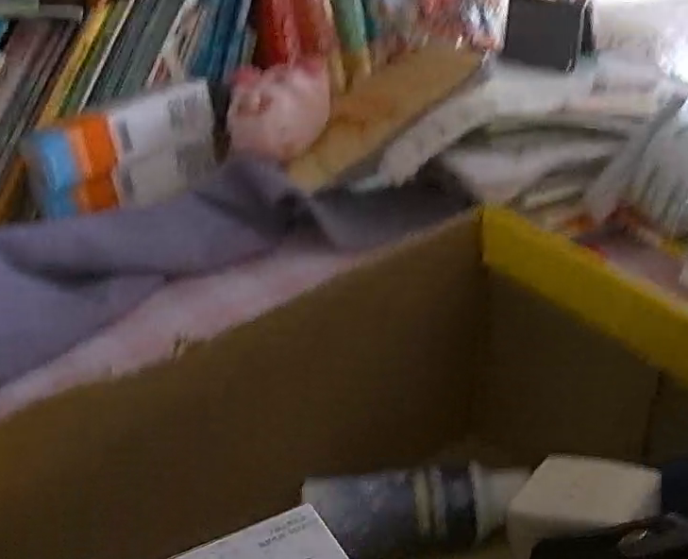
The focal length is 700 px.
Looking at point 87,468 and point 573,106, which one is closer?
point 87,468

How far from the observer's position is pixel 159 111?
0.525 meters

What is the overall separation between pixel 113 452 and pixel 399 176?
32.3cm

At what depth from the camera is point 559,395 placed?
10.93 inches

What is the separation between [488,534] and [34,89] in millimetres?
472

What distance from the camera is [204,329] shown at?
1.472 ft

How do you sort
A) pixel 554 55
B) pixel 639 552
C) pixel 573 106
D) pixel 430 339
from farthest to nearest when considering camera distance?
pixel 554 55
pixel 573 106
pixel 430 339
pixel 639 552

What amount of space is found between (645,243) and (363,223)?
0.209m

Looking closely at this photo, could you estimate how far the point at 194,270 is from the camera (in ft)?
1.659

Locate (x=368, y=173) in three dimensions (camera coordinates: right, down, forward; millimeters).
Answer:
(19, -79, 523)

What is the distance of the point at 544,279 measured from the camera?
0.267 metres

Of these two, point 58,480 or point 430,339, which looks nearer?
point 58,480

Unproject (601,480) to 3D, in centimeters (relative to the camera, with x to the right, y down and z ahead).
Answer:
(7.2, 5.2, 17.9)

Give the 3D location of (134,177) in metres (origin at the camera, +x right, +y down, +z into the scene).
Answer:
(-0.160, -0.082, 0.530)

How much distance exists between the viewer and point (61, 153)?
481 millimetres

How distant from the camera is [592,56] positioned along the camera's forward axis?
614 millimetres

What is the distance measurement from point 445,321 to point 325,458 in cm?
7.6

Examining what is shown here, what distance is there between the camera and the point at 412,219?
1.739ft

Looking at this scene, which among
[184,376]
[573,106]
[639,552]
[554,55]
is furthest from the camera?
[554,55]

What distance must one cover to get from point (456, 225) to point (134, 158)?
0.326 meters

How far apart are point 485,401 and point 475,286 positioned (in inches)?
2.38

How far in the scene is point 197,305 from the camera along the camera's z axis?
0.475 metres

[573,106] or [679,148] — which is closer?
[679,148]
